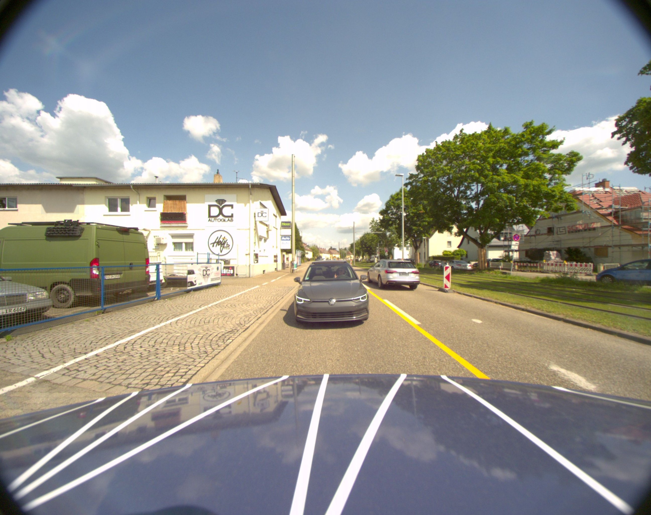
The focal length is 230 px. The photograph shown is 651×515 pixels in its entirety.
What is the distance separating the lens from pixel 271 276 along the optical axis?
19.1 metres

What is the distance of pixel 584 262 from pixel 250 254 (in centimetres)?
3450

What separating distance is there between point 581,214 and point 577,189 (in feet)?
13.3

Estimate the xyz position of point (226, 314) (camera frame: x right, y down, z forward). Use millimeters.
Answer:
(-3005, 1610, 6833)

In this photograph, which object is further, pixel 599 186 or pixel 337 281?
pixel 599 186

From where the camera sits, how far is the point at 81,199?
58.9 feet

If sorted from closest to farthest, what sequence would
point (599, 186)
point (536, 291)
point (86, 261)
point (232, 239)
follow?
point (86, 261)
point (536, 291)
point (232, 239)
point (599, 186)

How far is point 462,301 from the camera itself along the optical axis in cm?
863

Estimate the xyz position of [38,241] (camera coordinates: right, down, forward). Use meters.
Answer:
(-8.44, -0.53, 6.69)

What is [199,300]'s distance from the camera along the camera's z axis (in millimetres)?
8852

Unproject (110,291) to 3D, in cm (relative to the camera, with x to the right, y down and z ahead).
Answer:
(-591, 85, 624)

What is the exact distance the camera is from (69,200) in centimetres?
1802

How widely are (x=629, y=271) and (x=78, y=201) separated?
118ft

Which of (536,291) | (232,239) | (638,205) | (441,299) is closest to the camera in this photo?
(441,299)

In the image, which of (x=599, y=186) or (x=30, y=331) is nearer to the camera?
(x=30, y=331)

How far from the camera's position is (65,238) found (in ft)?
21.3

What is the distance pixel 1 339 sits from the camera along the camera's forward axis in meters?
4.10

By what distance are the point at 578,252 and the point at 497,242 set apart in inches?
641

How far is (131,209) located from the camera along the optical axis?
1789cm

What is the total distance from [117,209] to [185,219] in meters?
5.76

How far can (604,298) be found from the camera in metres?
9.53

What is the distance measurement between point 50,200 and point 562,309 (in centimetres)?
3190

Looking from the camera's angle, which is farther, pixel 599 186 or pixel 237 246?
pixel 599 186
